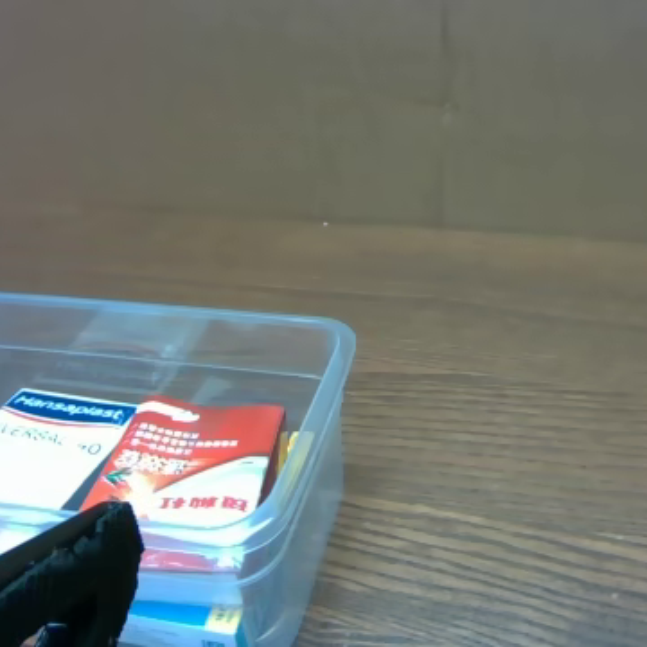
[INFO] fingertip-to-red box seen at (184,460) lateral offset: 0.10 m left
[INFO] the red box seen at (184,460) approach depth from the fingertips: 0.13 m
